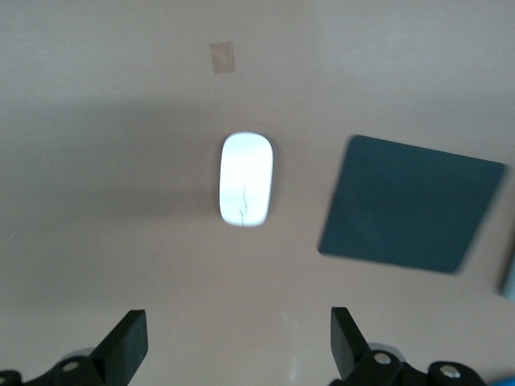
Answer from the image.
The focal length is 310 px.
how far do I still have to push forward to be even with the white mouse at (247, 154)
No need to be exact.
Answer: About 20 centimeters.
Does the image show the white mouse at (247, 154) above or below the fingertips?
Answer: Above.
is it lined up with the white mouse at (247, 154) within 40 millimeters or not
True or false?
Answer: False.
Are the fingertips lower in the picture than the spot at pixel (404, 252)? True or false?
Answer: True.
